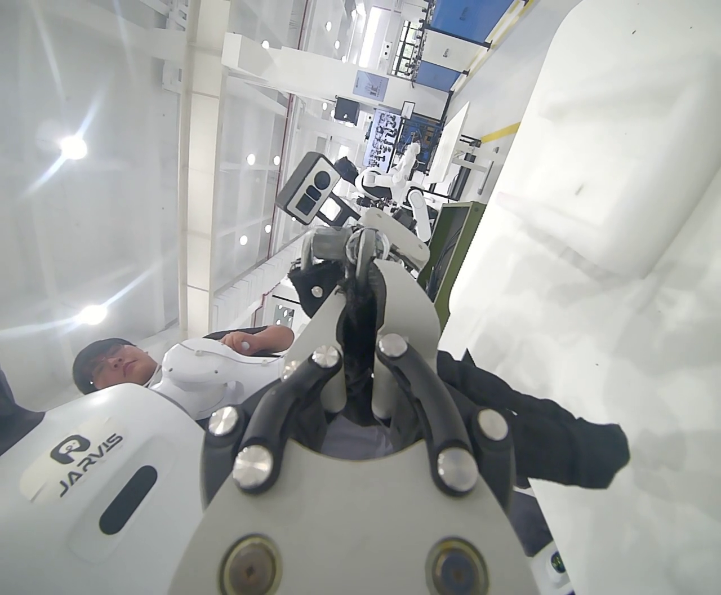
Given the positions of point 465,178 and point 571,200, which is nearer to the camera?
point 571,200

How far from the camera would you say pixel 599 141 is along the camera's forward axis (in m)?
0.271

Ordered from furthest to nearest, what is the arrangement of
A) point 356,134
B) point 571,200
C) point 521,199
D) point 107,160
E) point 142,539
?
point 356,134 > point 107,160 > point 521,199 > point 571,200 > point 142,539

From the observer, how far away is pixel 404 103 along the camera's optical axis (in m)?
4.607

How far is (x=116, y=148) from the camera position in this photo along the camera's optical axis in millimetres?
3113

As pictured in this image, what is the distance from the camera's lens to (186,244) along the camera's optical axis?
428.4 cm

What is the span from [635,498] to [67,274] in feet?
15.256

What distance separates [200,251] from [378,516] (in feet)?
16.522

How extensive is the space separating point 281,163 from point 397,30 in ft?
12.249

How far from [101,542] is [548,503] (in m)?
0.412

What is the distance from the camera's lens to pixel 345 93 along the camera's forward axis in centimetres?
454.2

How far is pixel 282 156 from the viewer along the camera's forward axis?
5938 millimetres

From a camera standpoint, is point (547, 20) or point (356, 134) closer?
point (547, 20)

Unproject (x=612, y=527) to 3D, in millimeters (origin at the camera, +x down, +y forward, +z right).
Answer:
(177, 175, 185)

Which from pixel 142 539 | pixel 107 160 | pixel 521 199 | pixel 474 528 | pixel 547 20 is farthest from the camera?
pixel 107 160

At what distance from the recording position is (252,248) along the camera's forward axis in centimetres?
591.8

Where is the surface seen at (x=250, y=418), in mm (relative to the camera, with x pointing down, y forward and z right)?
(38, 77, -32)

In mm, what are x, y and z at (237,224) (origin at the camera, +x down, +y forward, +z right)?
(-1232, 5285, -2425)

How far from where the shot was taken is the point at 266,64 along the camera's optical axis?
408.2cm

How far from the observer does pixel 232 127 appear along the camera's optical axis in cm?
447.5

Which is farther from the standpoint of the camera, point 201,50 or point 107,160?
point 201,50

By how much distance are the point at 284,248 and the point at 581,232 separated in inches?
262.72

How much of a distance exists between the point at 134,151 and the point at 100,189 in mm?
668
